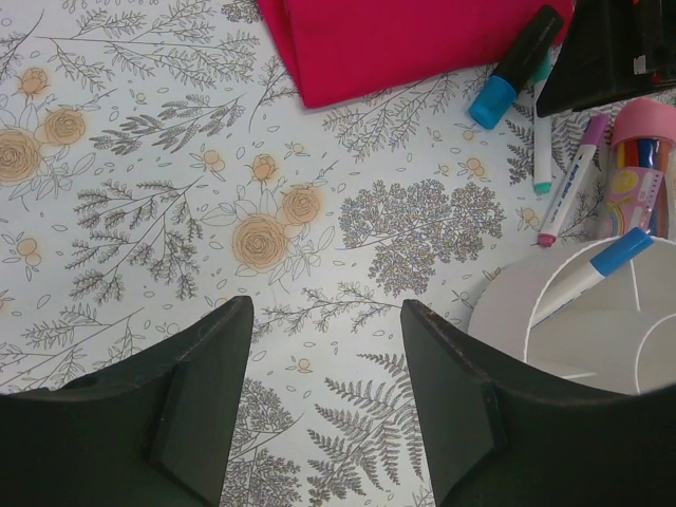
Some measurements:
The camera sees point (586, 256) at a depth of 9.4 in.
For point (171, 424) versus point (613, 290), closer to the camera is point (171, 424).
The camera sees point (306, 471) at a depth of 11.3 in.
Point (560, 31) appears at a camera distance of 13.3 in.
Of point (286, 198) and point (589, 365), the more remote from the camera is point (286, 198).
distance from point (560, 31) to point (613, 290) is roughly 9.0 in
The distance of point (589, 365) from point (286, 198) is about 8.6 in.
